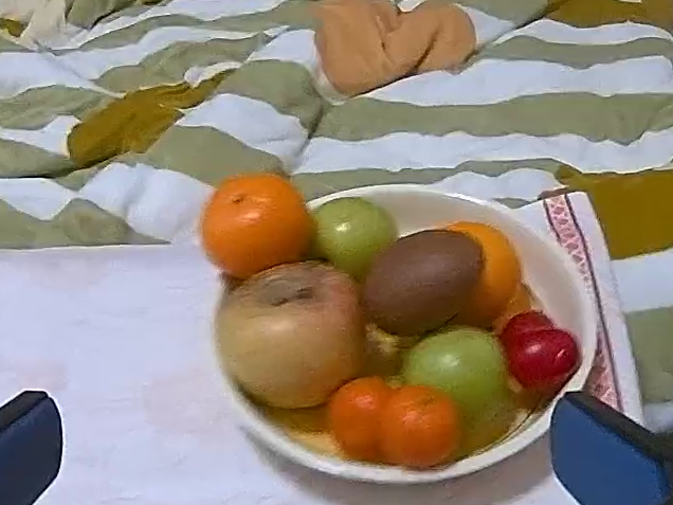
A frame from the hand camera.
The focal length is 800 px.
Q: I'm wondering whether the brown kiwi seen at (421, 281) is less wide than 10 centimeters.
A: yes
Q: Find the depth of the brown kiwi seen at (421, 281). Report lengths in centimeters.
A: 35.8 centimeters
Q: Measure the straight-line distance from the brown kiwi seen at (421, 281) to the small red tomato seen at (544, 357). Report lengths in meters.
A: 0.069 meters
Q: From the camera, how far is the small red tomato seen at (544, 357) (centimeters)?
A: 35.3 centimeters
